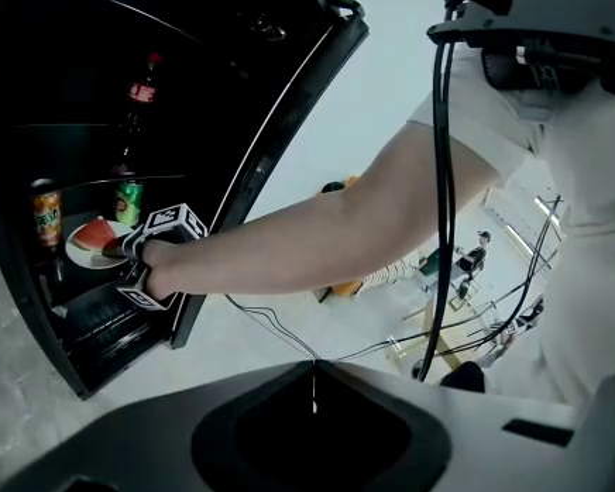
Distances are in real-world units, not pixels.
The Euclidean distance from the point at (196, 258) to the point at (319, 89) measures 12.5 inches.
The point at (388, 93) has a depth from the camera of 41.2 inches.
The point at (251, 247) is at a depth of 9.1 inches.
